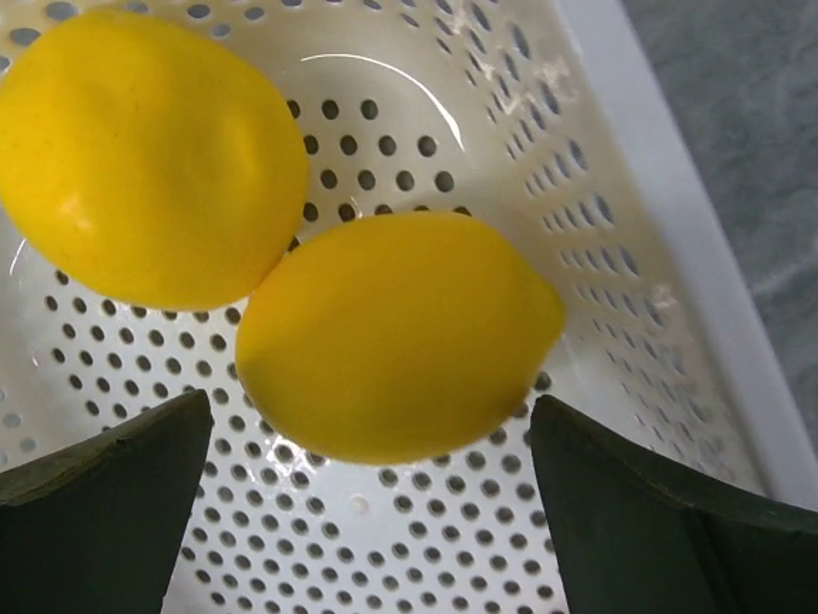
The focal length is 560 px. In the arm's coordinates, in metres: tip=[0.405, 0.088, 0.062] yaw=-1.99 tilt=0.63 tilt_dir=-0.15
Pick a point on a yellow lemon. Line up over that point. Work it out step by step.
Yellow lemon: at (396, 335)
Going straight down, the gripper lands at: (365, 408)
Offset right in the image ≈ 0.010 m
Offset up in the image ≈ 0.024 m
Image right, in the arm's axes = (cos(yaw), sin(yaw)) = (cos(-1.99), sin(-1.99)) = (-0.407, -0.913)
Image up, in the arm's axes = (-sin(yaw), cos(yaw)) = (0.913, -0.407)
Move = offset right · image right + offset up · image up = 0.010 · (-0.407, -0.913) + 0.024 · (0.913, -0.407) = (0.018, -0.019) m
Target = tip + move = (0.405, 0.088) + (0.018, -0.019) = (0.423, 0.069) m
Length of the move = √(0.018² + (-0.019)²) = 0.026 m
Already lined up (within 0.02 m)? 0.026 ≥ 0.02, so no
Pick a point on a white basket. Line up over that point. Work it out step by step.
White basket: at (632, 214)
Going straight down, the gripper lands at: (365, 408)
Offset right in the image ≈ 0.055 m
Offset up in the image ≈ 0.053 m
Image right, in the arm's axes = (cos(yaw), sin(yaw)) = (cos(-1.99), sin(-1.99)) = (-0.407, -0.913)
Image up, in the arm's axes = (-sin(yaw), cos(yaw)) = (0.913, -0.407)
Move = offset right · image right + offset up · image up = 0.055 · (-0.407, -0.913) + 0.053 · (0.913, -0.407) = (0.026, -0.072) m
Target = tip + move = (0.405, 0.088) + (0.026, -0.072) = (0.431, 0.016) m
Length of the move = √(0.026² + (-0.072)²) = 0.077 m
Already lined up (within 0.02 m)? 0.077 ≥ 0.02, so no
